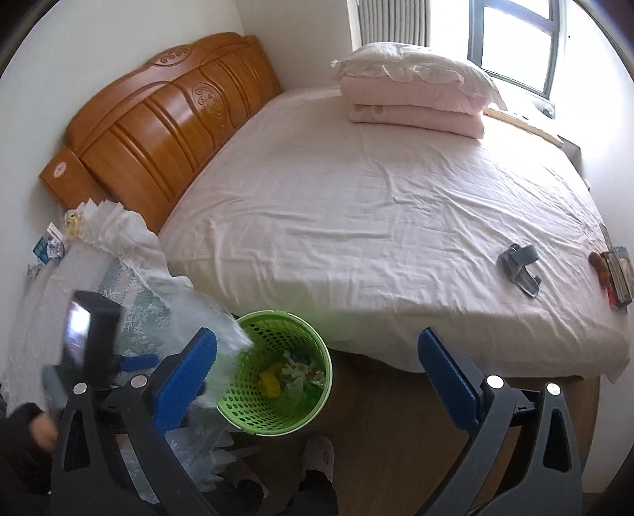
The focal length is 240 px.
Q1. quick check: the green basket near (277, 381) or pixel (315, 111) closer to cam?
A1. It looks like the green basket near (277, 381) is nearer.

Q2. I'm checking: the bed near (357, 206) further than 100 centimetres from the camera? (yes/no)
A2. no

